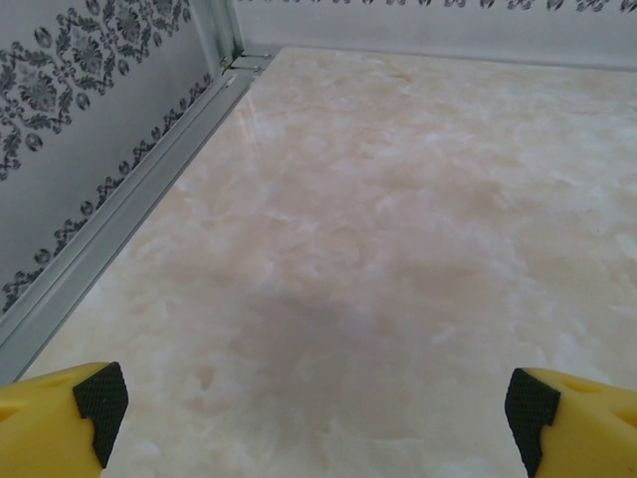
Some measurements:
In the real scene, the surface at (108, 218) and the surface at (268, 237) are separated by 15.6 centimeters, point to point.
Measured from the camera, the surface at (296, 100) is 38.4 centimeters away.
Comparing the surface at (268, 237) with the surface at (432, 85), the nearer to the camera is the surface at (268, 237).
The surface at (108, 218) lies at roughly 33.6 centimeters from the camera.
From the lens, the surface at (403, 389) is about 20.4 centimeters away.
